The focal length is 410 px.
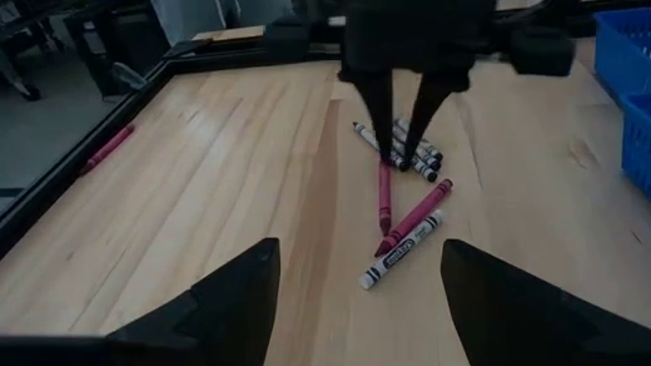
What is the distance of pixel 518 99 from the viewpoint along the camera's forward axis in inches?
15.99

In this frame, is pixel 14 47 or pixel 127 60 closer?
pixel 127 60

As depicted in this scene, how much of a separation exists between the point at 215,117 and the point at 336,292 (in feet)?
0.975

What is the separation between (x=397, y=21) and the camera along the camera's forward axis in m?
0.193

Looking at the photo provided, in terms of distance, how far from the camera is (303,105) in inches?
18.25

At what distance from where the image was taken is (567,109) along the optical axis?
37.9 centimetres

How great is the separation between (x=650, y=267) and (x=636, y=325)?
0.745 ft

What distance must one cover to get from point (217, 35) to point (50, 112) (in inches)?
101.33

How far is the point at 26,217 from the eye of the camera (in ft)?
1.170

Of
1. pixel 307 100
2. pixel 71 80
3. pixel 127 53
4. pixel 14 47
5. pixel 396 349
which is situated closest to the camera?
pixel 396 349

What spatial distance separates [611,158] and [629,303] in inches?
5.60

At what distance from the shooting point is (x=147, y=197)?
0.370m

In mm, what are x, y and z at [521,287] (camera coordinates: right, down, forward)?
(37, 20, 75)

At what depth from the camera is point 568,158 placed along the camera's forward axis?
0.325 metres

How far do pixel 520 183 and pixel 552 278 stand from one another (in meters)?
0.091

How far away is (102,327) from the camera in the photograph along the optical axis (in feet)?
0.855

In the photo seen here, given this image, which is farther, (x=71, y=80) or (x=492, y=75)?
(x=71, y=80)

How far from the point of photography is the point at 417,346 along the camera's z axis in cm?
22.0

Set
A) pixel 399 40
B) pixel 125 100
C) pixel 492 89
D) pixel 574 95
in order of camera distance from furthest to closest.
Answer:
pixel 125 100 → pixel 492 89 → pixel 574 95 → pixel 399 40

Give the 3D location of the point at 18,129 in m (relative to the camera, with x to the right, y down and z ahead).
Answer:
(-1.913, -0.331, 2.517)

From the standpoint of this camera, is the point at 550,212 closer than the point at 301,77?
Yes

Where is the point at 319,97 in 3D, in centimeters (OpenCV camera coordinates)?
(-0.7, -10.0, 47.5)

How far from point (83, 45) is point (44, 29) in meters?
1.317
